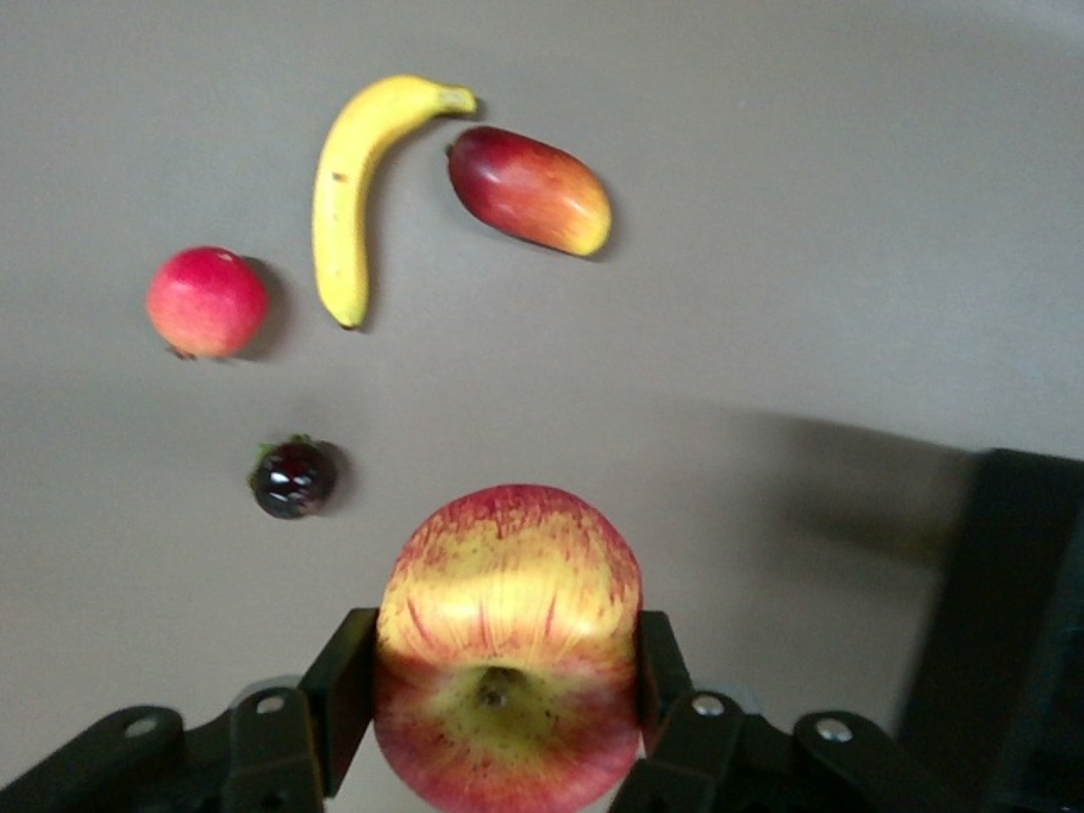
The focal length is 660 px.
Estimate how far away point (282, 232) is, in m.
0.50
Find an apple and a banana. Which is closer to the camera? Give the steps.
Apple: pixel (510, 608), depth ≈ 13.6 cm
Banana: pixel (393, 105), depth ≈ 45.5 cm
Comparison: 13.6 < 45.5
Answer: apple
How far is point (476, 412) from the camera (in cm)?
51.0
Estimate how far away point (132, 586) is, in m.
0.56
